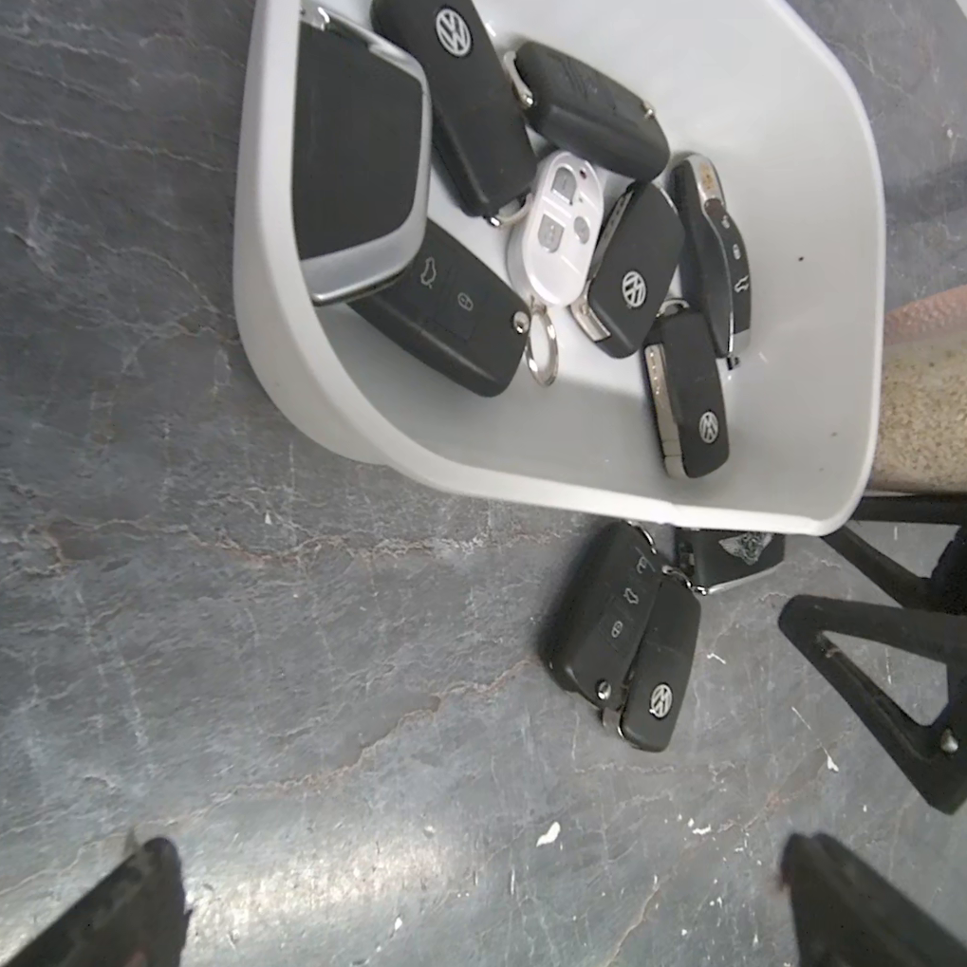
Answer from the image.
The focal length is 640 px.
Query: To slide the white storage box at [652, 1] away from the centre of the photo, which side of it should you push on, right or left?
A: left
B: right
Result: A
Query: Using clock directions with 12 straight ahead, is the white storage box at [652, 1] nearer 3 o'clock or 9 o'clock for someone behind the camera facing the same way?
A: 9 o'clock
B: 3 o'clock
Result: B
